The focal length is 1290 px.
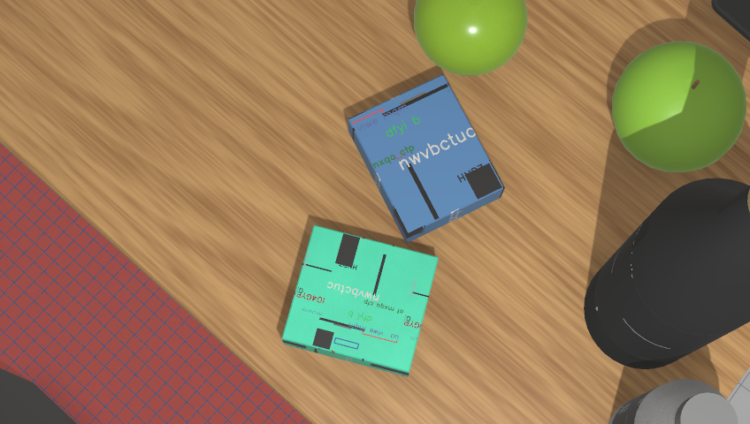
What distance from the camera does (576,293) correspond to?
83.3cm

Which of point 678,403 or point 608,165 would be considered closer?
point 678,403

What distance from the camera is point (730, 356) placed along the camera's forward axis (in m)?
0.824

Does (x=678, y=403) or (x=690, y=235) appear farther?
(x=678, y=403)

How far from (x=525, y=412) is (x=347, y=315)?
0.130 metres

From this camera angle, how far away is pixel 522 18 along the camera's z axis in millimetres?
823

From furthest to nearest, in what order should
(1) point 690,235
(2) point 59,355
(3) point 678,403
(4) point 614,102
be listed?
1. (2) point 59,355
2. (4) point 614,102
3. (3) point 678,403
4. (1) point 690,235

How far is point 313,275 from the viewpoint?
0.805 m

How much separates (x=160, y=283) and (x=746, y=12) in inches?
17.05

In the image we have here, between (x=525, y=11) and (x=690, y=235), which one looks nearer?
(x=690, y=235)

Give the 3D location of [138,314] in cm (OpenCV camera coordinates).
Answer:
(-31.9, 13.8, 173.6)

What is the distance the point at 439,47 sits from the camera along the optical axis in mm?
820

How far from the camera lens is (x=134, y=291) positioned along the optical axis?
174.3 cm

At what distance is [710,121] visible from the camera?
0.786 meters

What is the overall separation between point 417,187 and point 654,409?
0.694 ft

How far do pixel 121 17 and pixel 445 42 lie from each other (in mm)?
227

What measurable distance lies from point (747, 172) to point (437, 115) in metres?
0.211

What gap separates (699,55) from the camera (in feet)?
2.613

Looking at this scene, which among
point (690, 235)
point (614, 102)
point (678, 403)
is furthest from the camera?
point (614, 102)

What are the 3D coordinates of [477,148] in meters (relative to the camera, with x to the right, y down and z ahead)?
(0.066, -0.041, 0.827)

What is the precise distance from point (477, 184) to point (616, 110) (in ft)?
0.326

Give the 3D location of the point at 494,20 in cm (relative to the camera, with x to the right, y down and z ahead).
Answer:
(7.5, -12.0, 80.8)

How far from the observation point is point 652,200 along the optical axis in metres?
0.848
